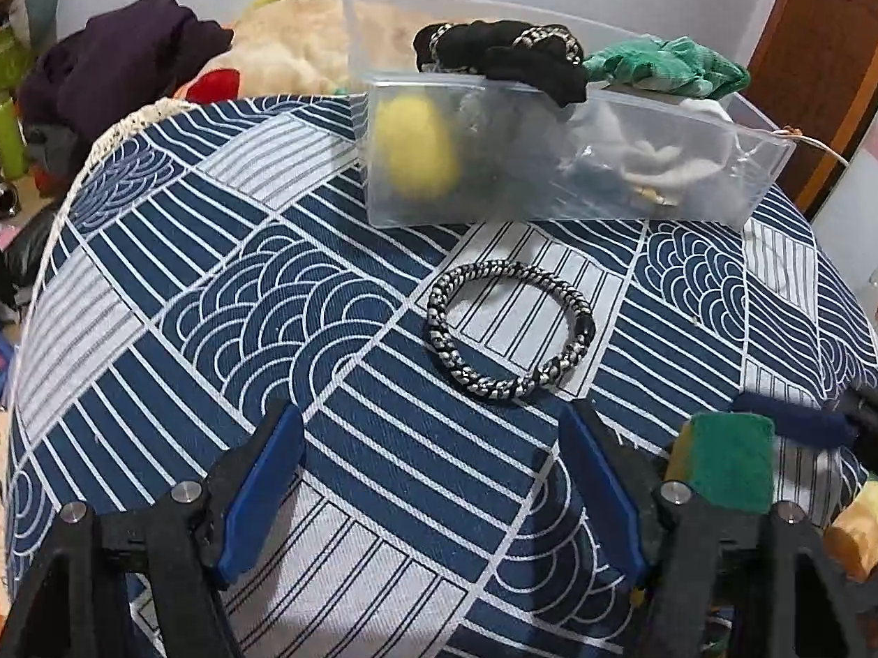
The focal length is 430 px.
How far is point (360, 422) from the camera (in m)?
0.13
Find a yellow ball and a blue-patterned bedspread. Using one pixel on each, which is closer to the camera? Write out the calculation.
Yellow ball: at (414, 148), depth ≈ 15.8 cm
Blue-patterned bedspread: at (433, 595), depth ≈ 10.0 cm
Depths: 10.0 < 15.8
Answer: blue-patterned bedspread
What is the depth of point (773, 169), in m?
0.20
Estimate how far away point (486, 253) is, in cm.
18.7
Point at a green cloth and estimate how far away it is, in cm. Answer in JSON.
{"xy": [682, 66], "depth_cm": 18.2}
